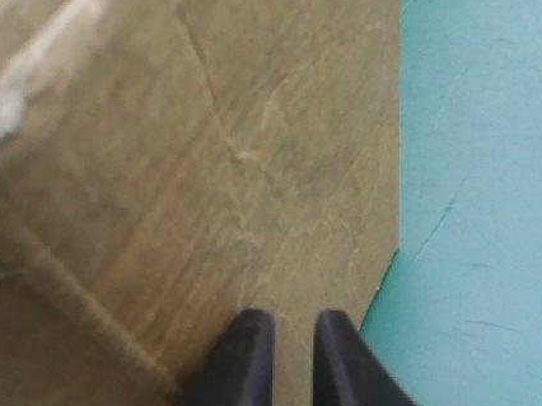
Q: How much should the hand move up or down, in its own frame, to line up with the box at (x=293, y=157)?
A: 3.7 centimeters up.
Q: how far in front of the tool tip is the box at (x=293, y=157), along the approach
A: 1.2 centimeters.
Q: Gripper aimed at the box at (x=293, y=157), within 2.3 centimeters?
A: No.
